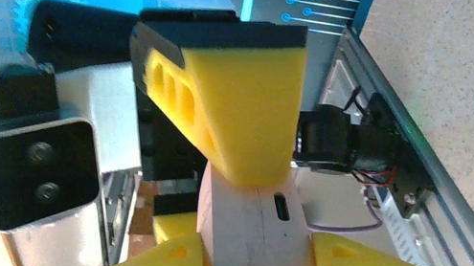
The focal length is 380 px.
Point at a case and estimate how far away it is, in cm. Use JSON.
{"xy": [255, 215], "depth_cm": 8.8}
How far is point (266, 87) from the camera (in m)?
0.09
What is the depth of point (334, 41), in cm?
78.1
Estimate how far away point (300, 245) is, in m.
0.08
